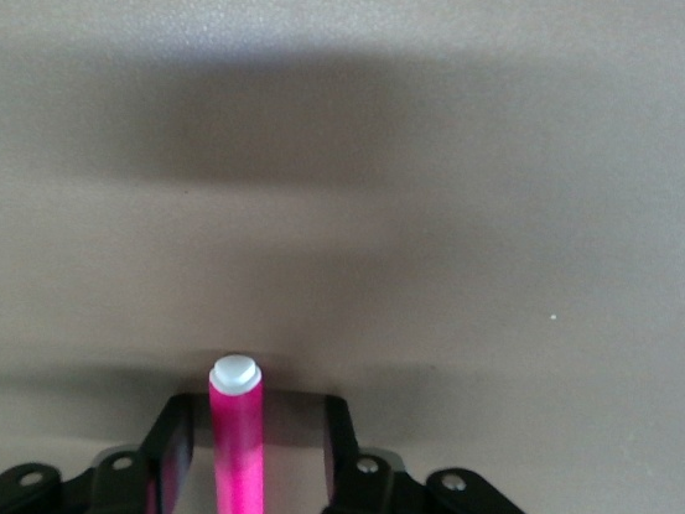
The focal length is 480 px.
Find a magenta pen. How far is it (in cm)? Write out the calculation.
Position in the image: (234, 377)
Endpoints: (214, 450), (262, 449)
Size in pixels = √((262 - 214)² + (450 - 449)²) = 48 px
Actual size ≈ 1.5 cm
Distance = focal length × actual size / size in pixels = 480 × 1.5 / 48 = 15.0 cm
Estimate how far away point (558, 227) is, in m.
0.136
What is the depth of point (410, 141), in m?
0.127
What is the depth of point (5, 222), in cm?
13.4
